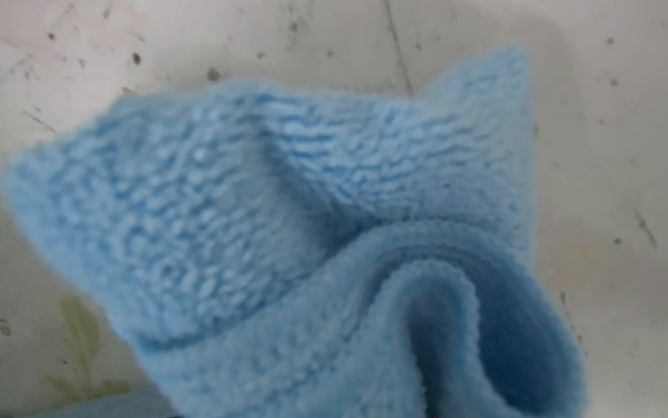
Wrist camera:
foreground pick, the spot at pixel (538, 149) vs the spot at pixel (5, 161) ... the spot at pixel (538, 149)
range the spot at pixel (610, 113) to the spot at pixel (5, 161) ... 16 centimeters
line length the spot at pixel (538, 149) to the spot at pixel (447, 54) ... 3 centimeters
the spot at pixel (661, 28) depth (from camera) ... 7 centimeters
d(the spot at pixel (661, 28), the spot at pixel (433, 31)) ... 5 centimeters
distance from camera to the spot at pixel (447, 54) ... 8 centimeters
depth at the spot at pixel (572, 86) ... 8 centimeters
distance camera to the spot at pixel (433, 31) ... 8 centimeters
